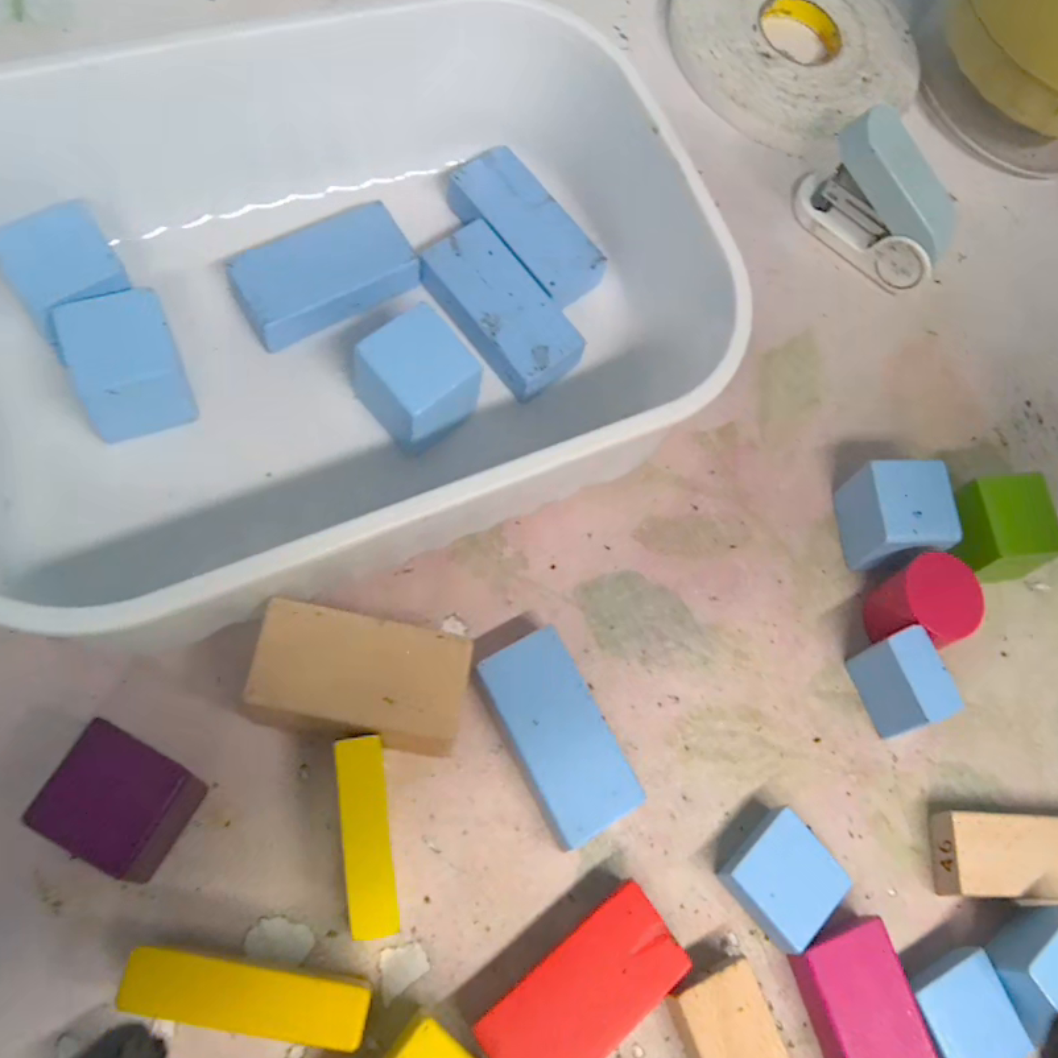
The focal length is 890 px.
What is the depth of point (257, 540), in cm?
28.5
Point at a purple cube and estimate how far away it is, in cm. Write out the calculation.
Location: (120, 797)
Edges: (60, 766), (173, 842)
Size in the image = sqrt((173 - 60)**2 + (842 - 766)**2) = 136 px
Physical size ~ 3.4 cm
Distance = focal length * physical size / size in the image = 890 * 3.4 / 136 = 22.2 cm
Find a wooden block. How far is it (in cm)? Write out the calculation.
Location: (341, 672)
Edges: (254, 656), (463, 700)
Size in the image = sqrt((463 - 254)**2 + (700 - 656)**2) = 214 px
Physical size ~ 5.9 cm
Distance = focal length * physical size / size in the image = 890 * 5.9 / 214 = 24.5 cm
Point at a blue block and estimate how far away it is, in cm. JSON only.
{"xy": [534, 687], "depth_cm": 27.6}
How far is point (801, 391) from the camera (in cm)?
35.6
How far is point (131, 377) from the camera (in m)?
0.264
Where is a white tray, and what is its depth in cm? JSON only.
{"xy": [218, 137], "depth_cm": 30.0}
